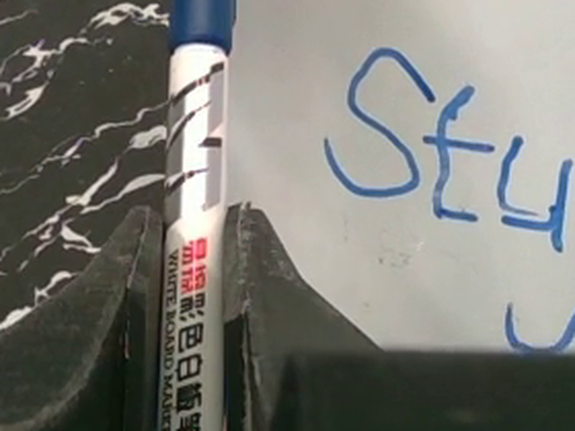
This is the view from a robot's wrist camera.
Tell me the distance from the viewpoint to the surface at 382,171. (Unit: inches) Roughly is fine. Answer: Roughly 11 inches
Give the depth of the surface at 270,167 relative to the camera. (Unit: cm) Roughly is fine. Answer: Roughly 31 centimetres
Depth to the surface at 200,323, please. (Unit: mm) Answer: Roughly 129 millimetres
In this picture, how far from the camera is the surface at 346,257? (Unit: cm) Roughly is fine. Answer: Roughly 30 centimetres
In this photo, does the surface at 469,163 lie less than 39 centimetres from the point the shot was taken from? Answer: Yep
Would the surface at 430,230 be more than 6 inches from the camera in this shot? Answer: Yep
